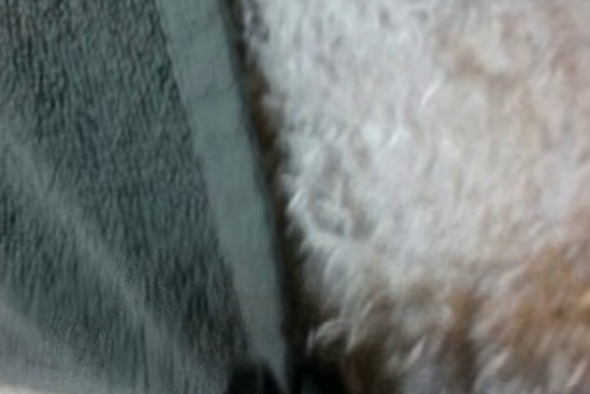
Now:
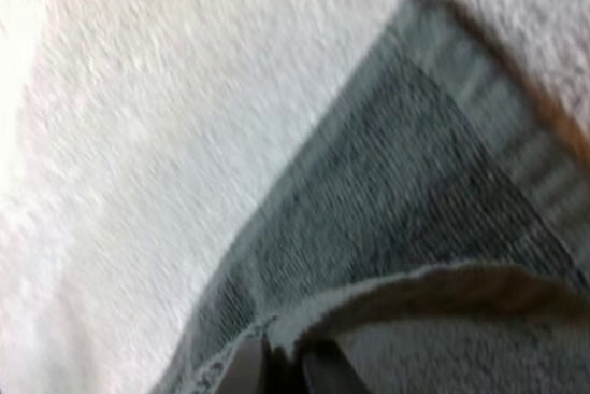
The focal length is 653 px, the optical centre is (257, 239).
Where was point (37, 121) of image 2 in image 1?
out of view
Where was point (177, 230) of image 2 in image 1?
out of view
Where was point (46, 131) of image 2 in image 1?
out of view
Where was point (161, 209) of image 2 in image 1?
out of view
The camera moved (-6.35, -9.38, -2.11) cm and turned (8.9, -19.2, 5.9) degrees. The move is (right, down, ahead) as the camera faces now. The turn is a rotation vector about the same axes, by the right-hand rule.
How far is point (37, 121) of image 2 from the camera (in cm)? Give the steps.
Match in image 1: out of view, so can't triangulate
Estimated depth ≈ 36.6 cm
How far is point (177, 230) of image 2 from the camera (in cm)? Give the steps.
Match in image 1: out of view, so can't triangulate
Estimated depth ≈ 26.2 cm
